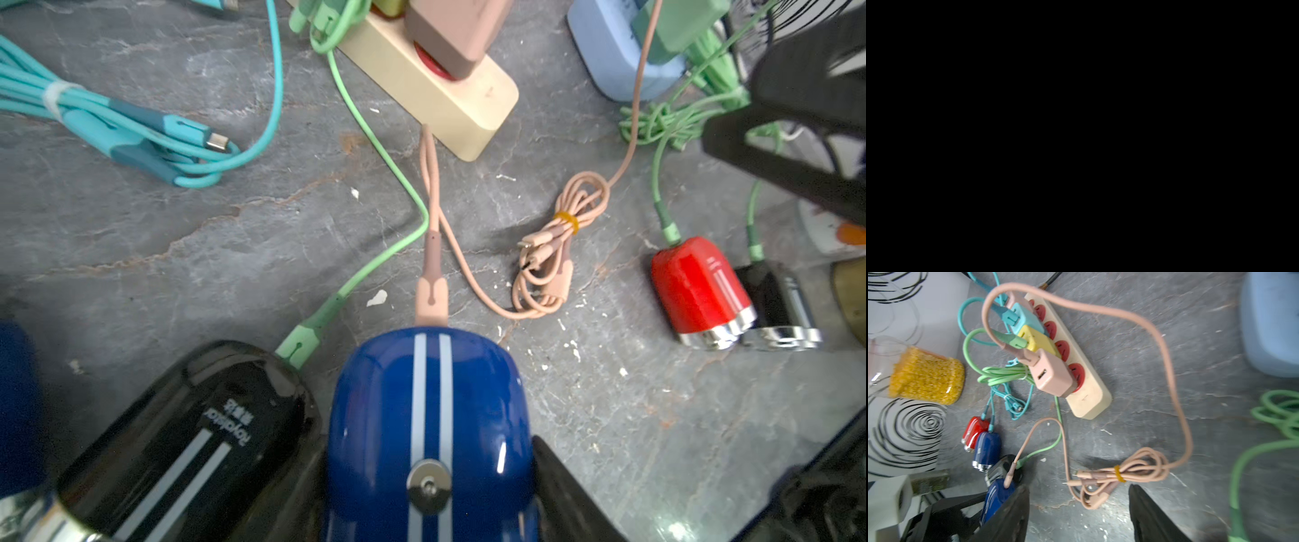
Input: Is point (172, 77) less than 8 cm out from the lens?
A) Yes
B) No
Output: B) No
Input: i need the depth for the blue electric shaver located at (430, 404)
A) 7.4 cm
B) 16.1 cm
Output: A) 7.4 cm
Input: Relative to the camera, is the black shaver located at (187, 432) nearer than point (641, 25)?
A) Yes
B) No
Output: A) Yes
